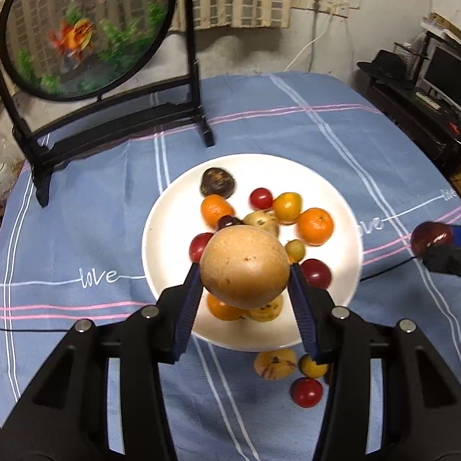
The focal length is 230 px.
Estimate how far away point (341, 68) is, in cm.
107.5
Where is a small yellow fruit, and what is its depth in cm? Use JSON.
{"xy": [308, 367], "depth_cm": 18.4}
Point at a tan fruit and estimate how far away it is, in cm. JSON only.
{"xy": [273, 365], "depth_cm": 17.9}
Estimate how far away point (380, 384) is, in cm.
17.3
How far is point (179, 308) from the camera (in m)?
0.081
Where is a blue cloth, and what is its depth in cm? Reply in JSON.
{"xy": [65, 261], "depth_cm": 25.0}
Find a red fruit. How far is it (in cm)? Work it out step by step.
Position in the image: (194, 243)
Edge pixels: (190, 260), (204, 232)
Apparent span = sqrt((204 - 190)^2 + (260 - 232)^2) = 31 px
Physical span: about 3.3 cm
Depth = focal length * physical span / apparent span = 230 * 3.3 / 31 = 24.5 cm
